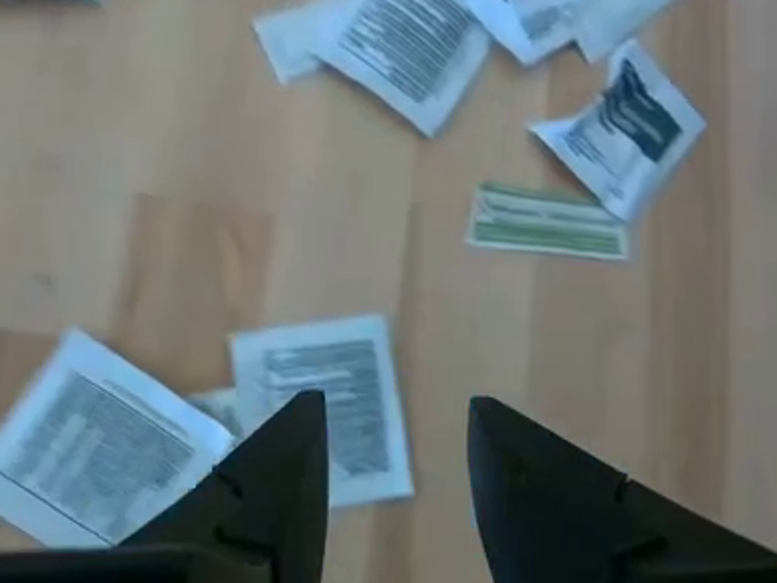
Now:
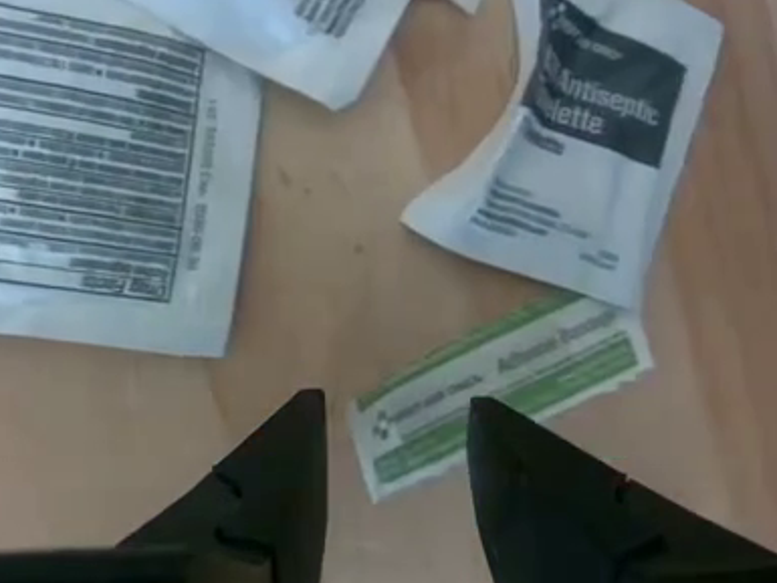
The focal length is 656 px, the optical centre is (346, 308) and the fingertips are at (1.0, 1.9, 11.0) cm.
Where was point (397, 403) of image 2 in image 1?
[496, 200]
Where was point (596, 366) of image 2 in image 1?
[597, 243]
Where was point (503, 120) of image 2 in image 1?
[589, 108]
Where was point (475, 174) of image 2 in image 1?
[568, 121]
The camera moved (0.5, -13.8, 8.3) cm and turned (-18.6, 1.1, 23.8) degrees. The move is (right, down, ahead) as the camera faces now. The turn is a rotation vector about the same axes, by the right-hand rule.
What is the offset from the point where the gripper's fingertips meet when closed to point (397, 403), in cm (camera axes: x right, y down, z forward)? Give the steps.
Match in image 1: (496, 200)
Lens distortion: small
With the camera's turn undone = (496, 200) rotated by (18.6, -1.1, -23.8) degrees = (391, -92)
Shift in y = -92 - 403 = -495 px
Pixels from centre = -92 - 308 = -400 px
Depth = (focal length · move down - pixels from centre · move ahead) / shift = (656 · (-13.8) - (-400) · 8.3) / (-495) = (-9052.8 - (-3320)) / (-495) = -5732.8 / (-495) = 11.6 cm
Right of the camera = (x - centre x) · depth / focal length = (397 - 346) · 11.6 / 656 = 0.9 cm
Down from the camera = (y - centre y) · depth / focal length = (403 - 308) · 11.6 / 656 = 1.7 cm
From the fingertips = (right, down, depth) - fingertips = (0.9, 1.7, 11.6) - (1.0, 1.9, 11.0) = (-0.1, -0.2, 0.6) cm
Between the fingers? maybe
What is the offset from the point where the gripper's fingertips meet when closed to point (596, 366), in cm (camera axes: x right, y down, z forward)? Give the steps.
Match in image 1: (597, 243)
Lens distortion: small
With the camera's turn undone = (597, 243) rotated by (18.6, -1.1, -23.8) degrees = (512, -89)
Shift in y = -89 - 366 = -455 px
Pixels from centre = -89 - 308 = -397 px
Depth = (focal length · move down - pixels from centre · move ahead) / shift = (656 · (-13.8) - (-397) · 8.3) / (-455) = (-9052.8 - (-3295.1)) / (-455) = -5757.7 / (-455) = 12.7 cm
Right of the camera = (x - centre x) · depth / focal length = (596 - 346) · 12.7 / 656 = 4.8 cm
Down from the camera = (y - centre y) · depth / focal length = (366 - 308) · 12.7 / 656 = 1.1 cm
From the fingertips = (right, down, depth) - fingertips = (4.8, 1.1, 12.7) - (1.0, 1.9, 11.0) = (3.8, -0.8, 1.7) cm
Between the fingers? no
